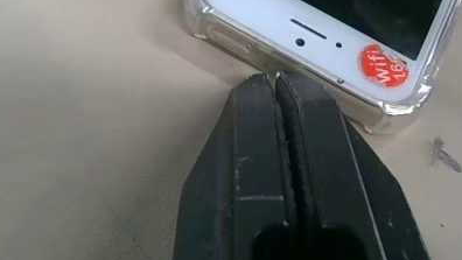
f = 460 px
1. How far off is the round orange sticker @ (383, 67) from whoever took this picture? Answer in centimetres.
10.6 centimetres.
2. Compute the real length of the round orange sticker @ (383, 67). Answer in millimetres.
12 millimetres.
